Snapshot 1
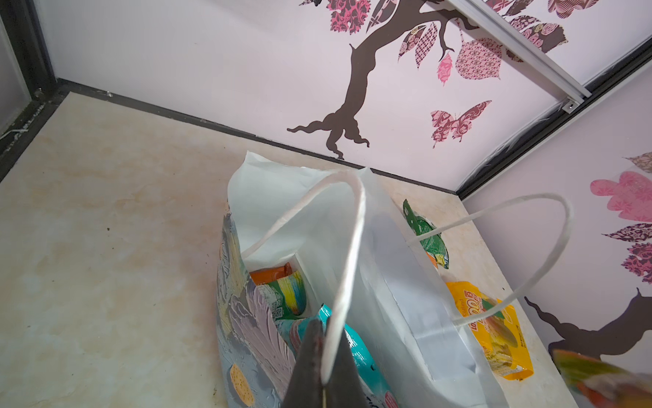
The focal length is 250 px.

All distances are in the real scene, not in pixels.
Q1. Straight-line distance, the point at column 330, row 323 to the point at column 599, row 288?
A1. Roughly 35.9 inches

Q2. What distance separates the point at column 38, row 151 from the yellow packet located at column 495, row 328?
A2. Roughly 33.8 inches

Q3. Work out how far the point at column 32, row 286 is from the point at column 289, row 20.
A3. Roughly 20.6 inches

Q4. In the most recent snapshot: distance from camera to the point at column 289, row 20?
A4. Roughly 17.9 inches

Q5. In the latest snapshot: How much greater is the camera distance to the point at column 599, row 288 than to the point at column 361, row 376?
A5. Roughly 16.6 inches

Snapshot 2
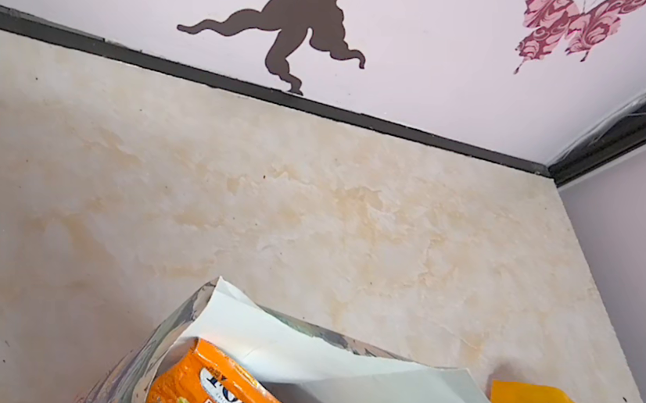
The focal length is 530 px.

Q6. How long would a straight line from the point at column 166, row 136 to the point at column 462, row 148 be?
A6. Roughly 21.1 inches

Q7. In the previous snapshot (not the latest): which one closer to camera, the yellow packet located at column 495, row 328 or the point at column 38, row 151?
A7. The point at column 38, row 151

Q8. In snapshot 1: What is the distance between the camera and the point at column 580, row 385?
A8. Roughly 26.3 inches

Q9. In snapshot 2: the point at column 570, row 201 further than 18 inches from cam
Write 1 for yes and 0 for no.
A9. 1

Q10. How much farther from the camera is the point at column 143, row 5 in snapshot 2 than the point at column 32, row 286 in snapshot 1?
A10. 9.5 inches

